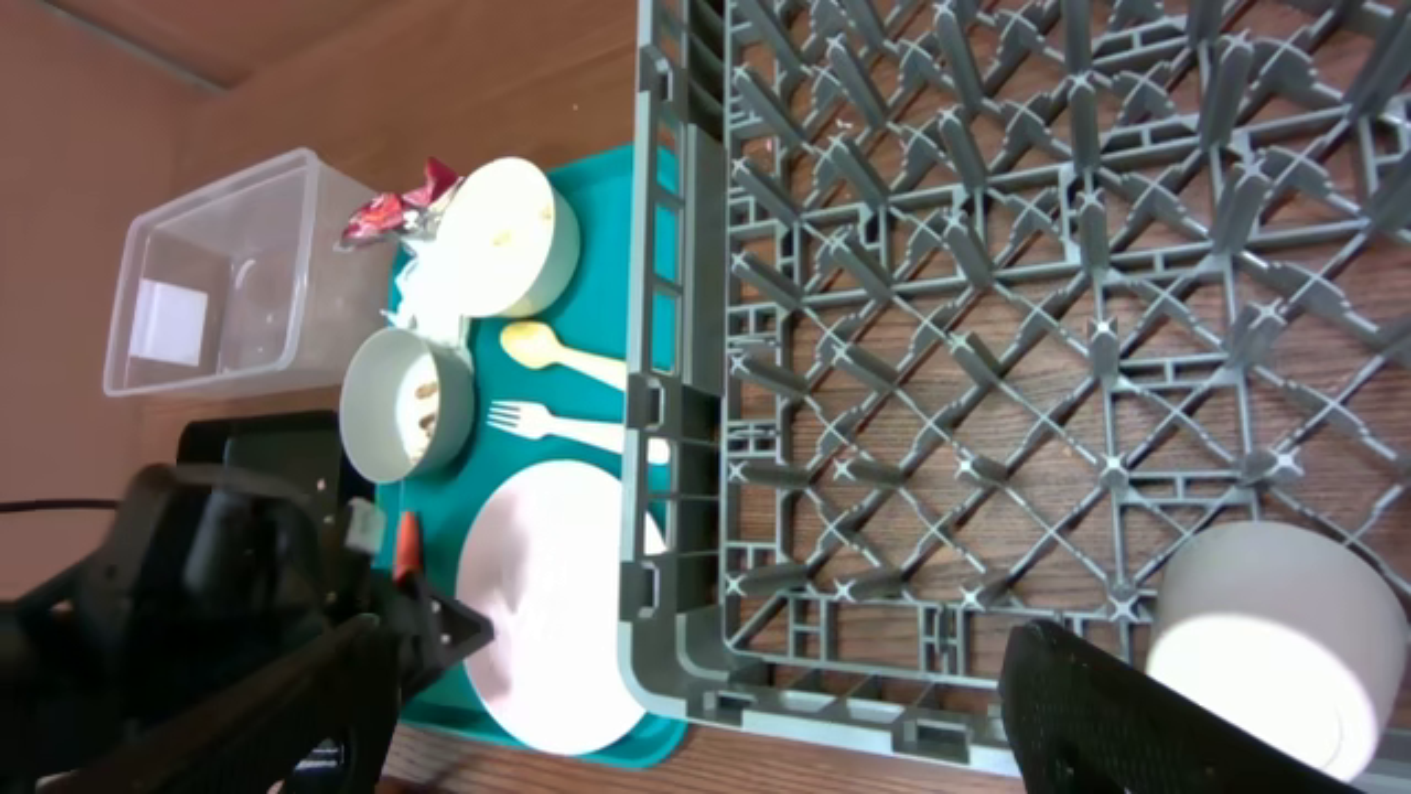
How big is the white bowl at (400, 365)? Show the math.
True span ≈ 11.4 cm
Edge pixels: (406, 331), (406, 475)
Span in pixels = 475 − 331 = 144 px
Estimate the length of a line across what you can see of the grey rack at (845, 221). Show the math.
True span ≈ 32.3 cm
Edge pixels: (629, 387), (1372, 387)
Span in pixels = 1372 − 629 = 743 px
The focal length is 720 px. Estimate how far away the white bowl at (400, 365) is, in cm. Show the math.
Depth = focal length × true span / span in pixels = 720 × 11.4 / 144 = 57.0 cm
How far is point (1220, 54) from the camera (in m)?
0.331
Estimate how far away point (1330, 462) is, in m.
0.291
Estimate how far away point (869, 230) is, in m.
0.409
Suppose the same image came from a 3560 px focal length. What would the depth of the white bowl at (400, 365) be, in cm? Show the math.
Depth = focal length × true span / span in pixels = 3560 × 11.4 / 144 = 281.8 cm
